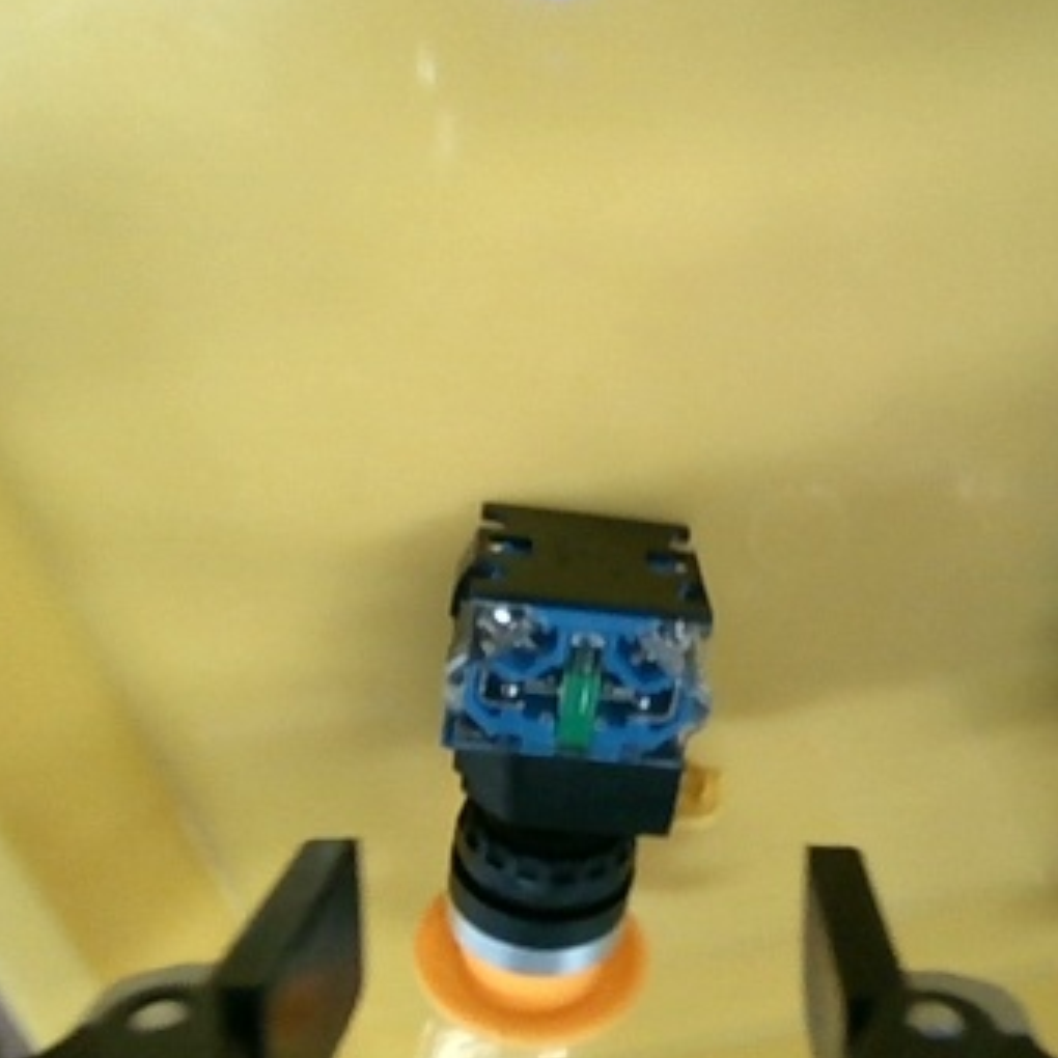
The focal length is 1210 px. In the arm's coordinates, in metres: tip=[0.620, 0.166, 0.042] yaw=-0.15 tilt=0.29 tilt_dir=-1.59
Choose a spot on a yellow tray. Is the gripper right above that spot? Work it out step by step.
Yellow tray: pixel (928, 150)
Spot straight below the gripper: (592, 842)
Gap right in the picture ≈ 0.050 m
Gap up in the picture ≈ 0.093 m
Picture right, in the arm's axes = (cos(yaw), sin(yaw)) = (cos(-0.15), sin(-0.15)) = (0.989, -0.149)
Picture up, in the arm's axes = (-sin(yaw), cos(yaw)) = (0.149, 0.989)
Move = gap right × picture right + gap up × picture up = 0.050 × (0.989, -0.149) + 0.093 × (0.149, 0.989) = (0.063, 0.085) m
Target = tip + move = (0.620, 0.166) + (0.063, 0.085) = (0.683, 0.251) m
Distance to move = √(0.063² + 0.085²) = 0.106 m
Lined up (within 0.02 m)? 0.106 ≥ 0.02, so no
